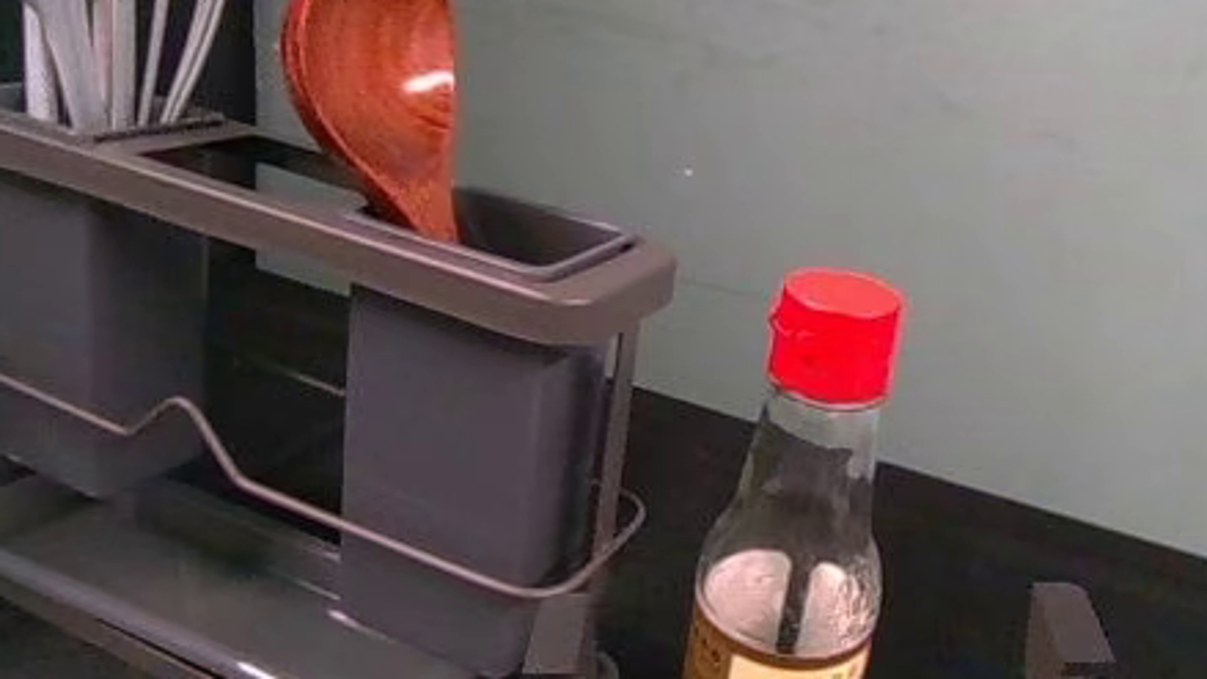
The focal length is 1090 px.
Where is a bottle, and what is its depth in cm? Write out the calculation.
Location: (784, 614)
Opposite edges: (702, 556), (881, 585)
Size in pixels = sqrt((881 - 702)^2 + (585 - 556)^2) = 181 px
True size ≈ 4.3 cm
Distance from the camera = focal length * true size / size in pixels = 1090 * 4.3 / 181 = 25.9 cm
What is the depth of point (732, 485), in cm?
50.7
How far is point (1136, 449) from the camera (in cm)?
80.6
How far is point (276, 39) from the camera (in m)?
0.992
